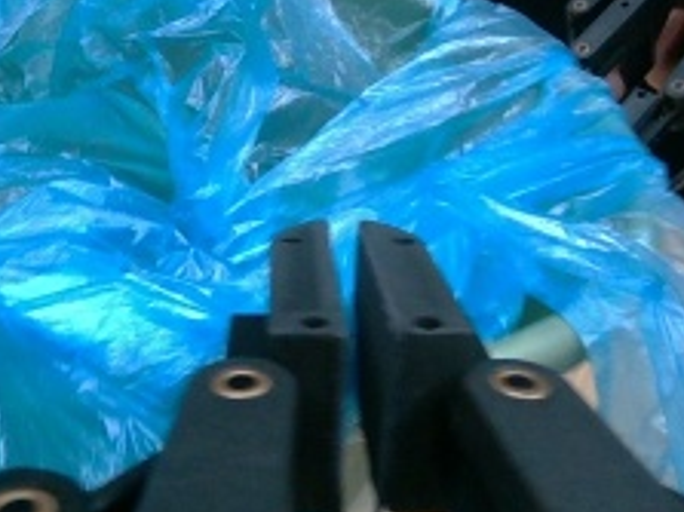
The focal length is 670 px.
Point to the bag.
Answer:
[522, 102]

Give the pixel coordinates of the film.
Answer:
[351, 259]

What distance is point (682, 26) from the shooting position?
0.898 ft

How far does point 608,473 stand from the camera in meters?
0.060

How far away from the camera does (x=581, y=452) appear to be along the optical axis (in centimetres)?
6.2

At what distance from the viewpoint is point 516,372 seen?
0.074 meters

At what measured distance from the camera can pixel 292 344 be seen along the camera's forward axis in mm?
78
